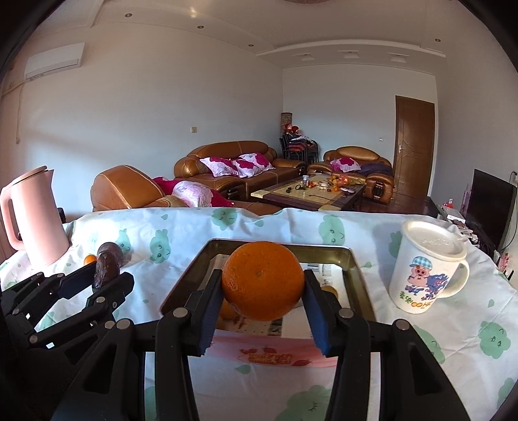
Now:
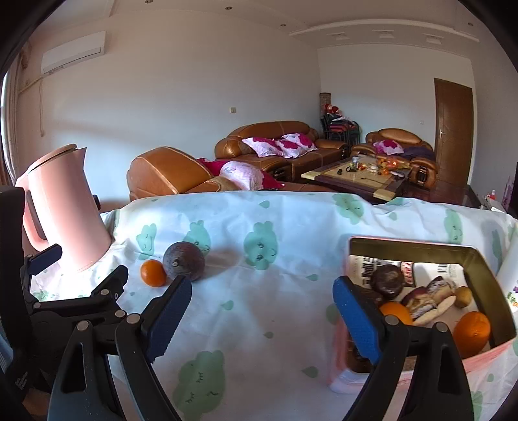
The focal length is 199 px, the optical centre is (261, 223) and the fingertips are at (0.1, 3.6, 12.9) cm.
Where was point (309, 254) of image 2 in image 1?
[191, 253]
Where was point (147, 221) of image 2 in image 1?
[93, 229]
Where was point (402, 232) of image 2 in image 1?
[267, 236]
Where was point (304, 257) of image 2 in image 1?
[188, 256]
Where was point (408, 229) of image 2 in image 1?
[274, 233]
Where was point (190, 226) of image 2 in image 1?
[119, 232]
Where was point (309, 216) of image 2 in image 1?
[191, 225]
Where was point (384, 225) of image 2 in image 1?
[249, 231]
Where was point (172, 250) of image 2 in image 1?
[101, 247]
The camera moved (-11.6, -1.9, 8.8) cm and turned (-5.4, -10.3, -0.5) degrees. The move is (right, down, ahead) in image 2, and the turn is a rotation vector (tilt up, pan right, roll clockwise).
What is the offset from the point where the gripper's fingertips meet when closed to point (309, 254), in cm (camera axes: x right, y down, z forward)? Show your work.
Match in image 1: (191, 253)
Lens distortion: too large to triangulate
Depth by eye ≈ 23.4 cm
Right of the camera ≈ 5.9 cm
Down from the camera ≈ 3.8 cm
Offset = (right, down, depth) - fingertips = (5.9, 3.8, 23.4) - (0.1, 3.6, 12.9) = (5.8, 0.2, 10.5) cm
Between the fingers? no
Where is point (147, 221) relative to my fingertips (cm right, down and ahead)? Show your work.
Match in image 1: (93, 229)
Lens distortion: too large to triangulate
Depth by eye ≈ 29.1 cm
Right of the camera ≈ -18.9 cm
Down from the camera ≈ -0.4 cm
Offset = (right, down, depth) - fingertips = (-18.9, -0.4, 29.1) - (0.1, 3.6, 12.9) = (-19.0, -4.0, 16.2) cm
Between the fingers? no
